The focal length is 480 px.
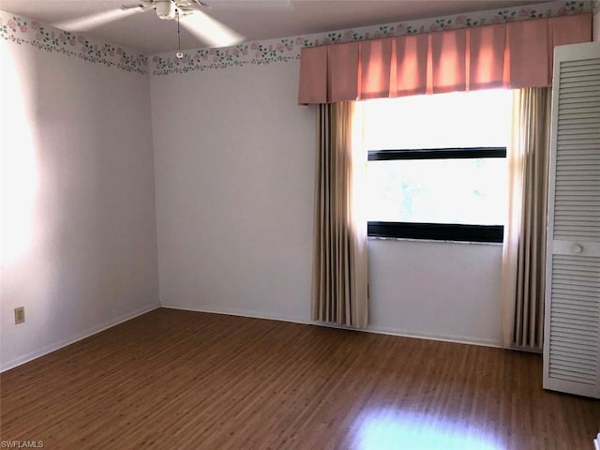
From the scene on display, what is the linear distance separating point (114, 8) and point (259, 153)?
1569 millimetres

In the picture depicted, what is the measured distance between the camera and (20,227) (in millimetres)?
3443

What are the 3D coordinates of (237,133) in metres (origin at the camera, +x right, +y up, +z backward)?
(-0.56, 0.82, -4.34)

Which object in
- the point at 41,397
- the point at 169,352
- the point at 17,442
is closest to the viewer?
the point at 17,442

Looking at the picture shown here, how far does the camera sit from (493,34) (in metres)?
3.28

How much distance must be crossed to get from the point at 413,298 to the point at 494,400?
114 cm

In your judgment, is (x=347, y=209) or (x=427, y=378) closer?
(x=427, y=378)

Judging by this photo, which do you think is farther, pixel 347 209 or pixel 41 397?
pixel 347 209

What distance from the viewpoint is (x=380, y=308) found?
3963 millimetres

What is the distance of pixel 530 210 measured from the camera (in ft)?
11.0

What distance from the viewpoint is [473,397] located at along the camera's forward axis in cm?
288

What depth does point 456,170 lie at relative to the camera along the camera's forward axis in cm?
371

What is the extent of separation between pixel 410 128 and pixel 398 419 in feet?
7.20

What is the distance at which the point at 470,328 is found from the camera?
3.69 meters

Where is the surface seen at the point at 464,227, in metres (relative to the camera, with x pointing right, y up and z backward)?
(1.25, -0.02, -3.68)

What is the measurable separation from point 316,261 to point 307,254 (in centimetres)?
18

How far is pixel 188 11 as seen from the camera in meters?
2.86

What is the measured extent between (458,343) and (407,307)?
1.54 ft

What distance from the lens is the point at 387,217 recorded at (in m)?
3.95

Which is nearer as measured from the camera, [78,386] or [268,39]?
[78,386]

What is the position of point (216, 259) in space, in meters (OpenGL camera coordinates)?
(-0.79, -0.32, -4.57)

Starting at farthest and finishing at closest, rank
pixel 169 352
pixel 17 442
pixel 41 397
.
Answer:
1. pixel 169 352
2. pixel 41 397
3. pixel 17 442

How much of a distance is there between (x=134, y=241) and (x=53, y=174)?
1038 millimetres
